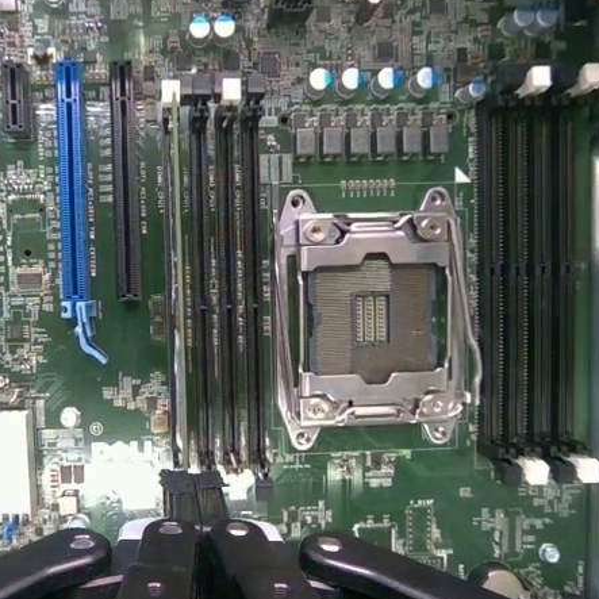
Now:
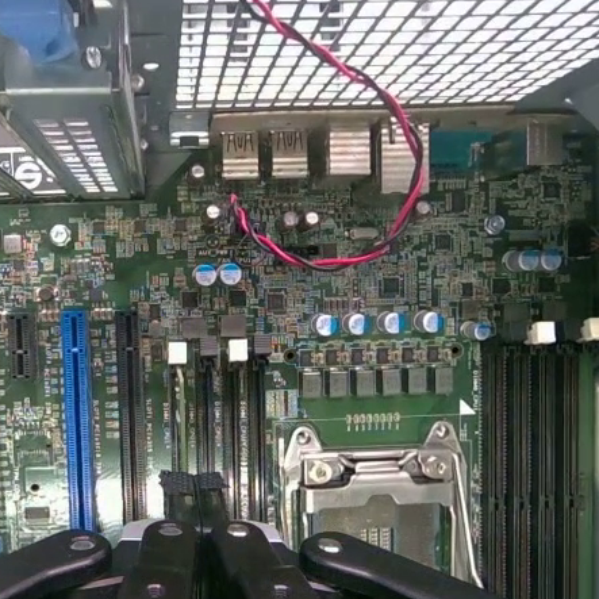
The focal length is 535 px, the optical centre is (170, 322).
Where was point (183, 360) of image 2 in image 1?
[176, 99]
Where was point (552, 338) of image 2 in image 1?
[548, 83]
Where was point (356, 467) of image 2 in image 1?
[351, 227]
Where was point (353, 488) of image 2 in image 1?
[348, 246]
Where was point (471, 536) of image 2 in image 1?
[467, 306]
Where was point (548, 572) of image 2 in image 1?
[544, 342]
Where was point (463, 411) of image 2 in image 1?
[458, 179]
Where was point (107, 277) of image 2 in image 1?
[101, 39]
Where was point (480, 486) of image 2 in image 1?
[476, 255]
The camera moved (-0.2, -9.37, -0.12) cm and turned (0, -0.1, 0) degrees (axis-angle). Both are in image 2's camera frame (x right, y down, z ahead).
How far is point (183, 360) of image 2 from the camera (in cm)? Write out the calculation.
In image 1: (176, 99)
Lens distortion: small
With the camera's turn undone = (176, 99) rotated by (0, 0.1, 0) degrees = (177, 99)
Shift in y = 99 - 360 = -261 px
Pixels from centre = 99 - 322 = -223 px
Depth = (focal length · move down - pixels from centre · move ahead) / shift = (535 · (-9.37) - (-223) · (-0.12)) / (-261) = (-5012.95 - 26.76) / (-261) = -5039.71 / (-261) = 19.3 cm
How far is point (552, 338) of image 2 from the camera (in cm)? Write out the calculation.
In image 1: (548, 83)
Lens distortion: small
With the camera's turn undone = (548, 83) rotated by (0, 0.1, 0) degrees = (549, 83)
Shift in y = 83 - 338 = -255 px
Pixels from centre = 83 - 322 = -239 px
Depth = (focal length · move down - pixels from centre · move ahead) / shift = (535 · (-9.37) - (-239) · (-0.12)) / (-255) = (-5012.95 - 28.68) / (-255) = -5041.63 / (-255) = 19.8 cm
